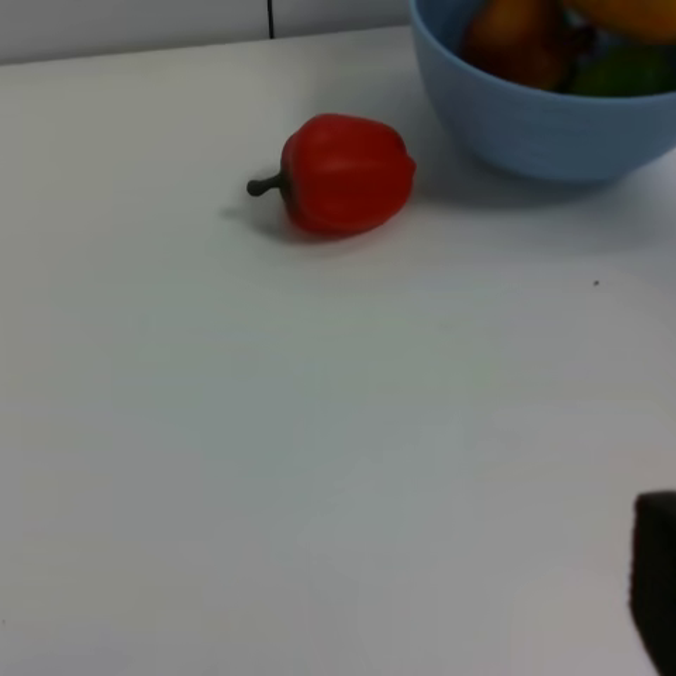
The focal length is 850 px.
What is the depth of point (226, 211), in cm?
52.6
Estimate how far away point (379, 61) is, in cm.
63.3
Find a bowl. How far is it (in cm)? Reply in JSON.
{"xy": [533, 133], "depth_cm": 45.2}
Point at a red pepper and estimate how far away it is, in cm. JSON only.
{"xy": [347, 168], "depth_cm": 47.4}
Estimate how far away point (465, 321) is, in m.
0.47
